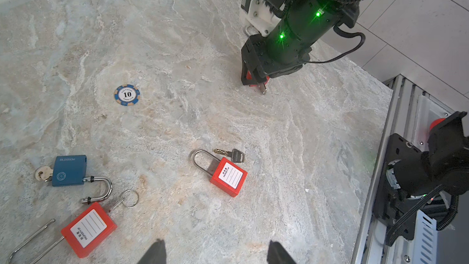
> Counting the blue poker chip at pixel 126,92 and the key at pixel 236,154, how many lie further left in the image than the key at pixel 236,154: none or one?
one
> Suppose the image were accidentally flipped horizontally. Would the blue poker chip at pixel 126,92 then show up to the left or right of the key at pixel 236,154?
right
